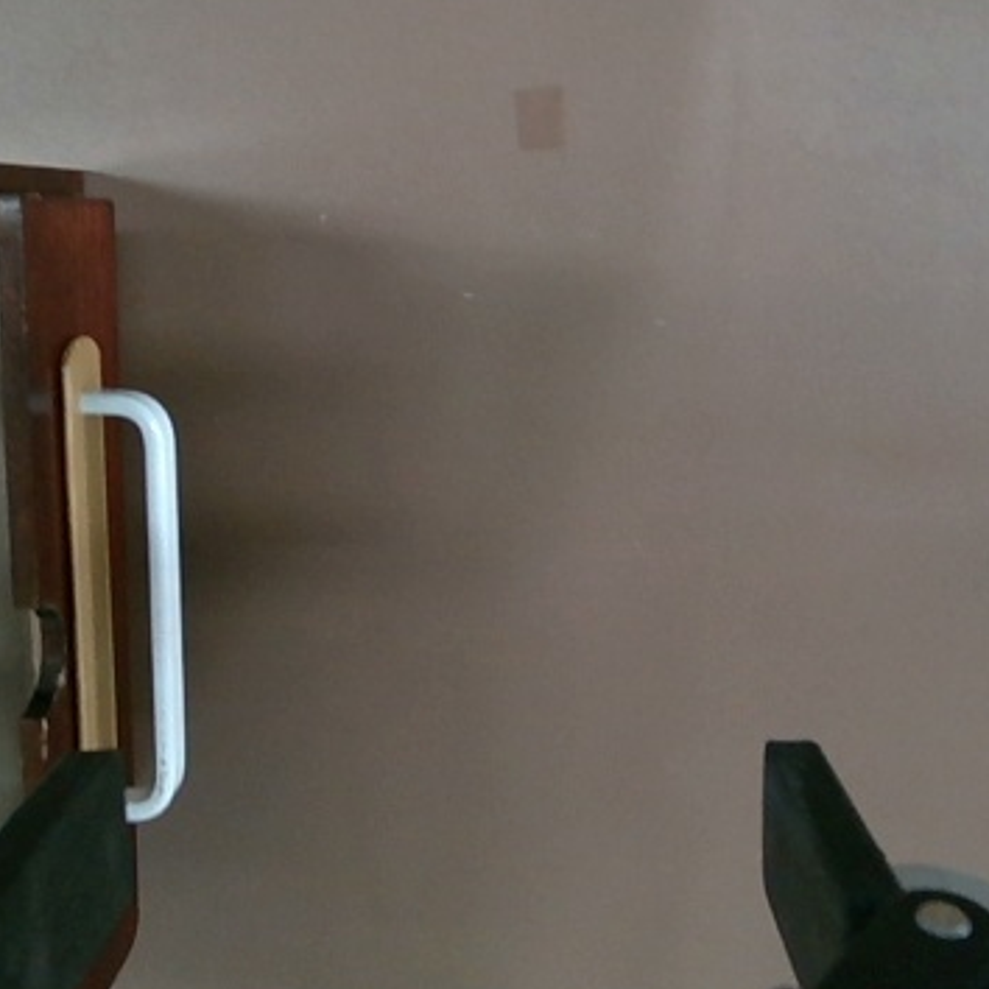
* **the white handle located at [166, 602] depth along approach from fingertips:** 24.4 cm
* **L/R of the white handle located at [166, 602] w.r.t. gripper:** left
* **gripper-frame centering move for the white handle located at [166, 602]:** 12.1 cm left; 8.0 cm down
